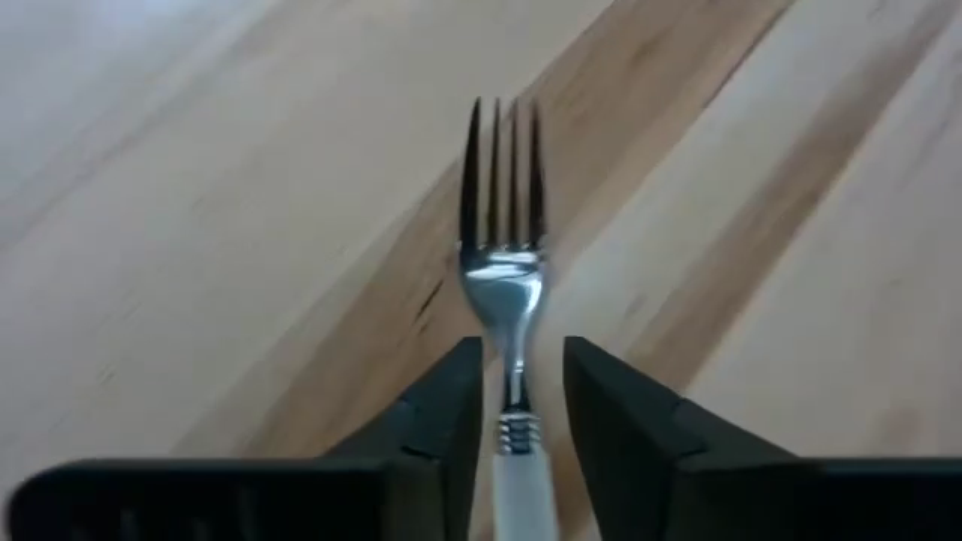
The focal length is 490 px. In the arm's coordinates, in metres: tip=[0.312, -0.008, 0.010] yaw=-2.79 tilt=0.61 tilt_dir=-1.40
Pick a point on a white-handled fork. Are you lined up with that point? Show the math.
White-handled fork: at (504, 271)
Spot straight below the gripper: (517, 364)
Gap right in the image ≈ -0.004 m
Gap up in the image ≈ 0.024 m
Image right, in the arm's axes = (cos(yaw), sin(yaw)) = (cos(-2.79), sin(-2.79)) = (-0.939, -0.344)
Image up, in the arm's axes = (-sin(yaw), cos(yaw)) = (0.344, -0.939)
Move = gap right × image right + gap up × image up = -0.004 × (-0.939, -0.344) + 0.024 × (0.344, -0.939) = (0.012, -0.021) m
Target = tip + move = (0.312, -0.008) + (0.012, -0.021) = (0.324, -0.029) m
Length of the move = √(0.012² + (-0.021)²) = 0.024 m
Lined up (within 0.02 m)? 0.024 ≥ 0.02, so no
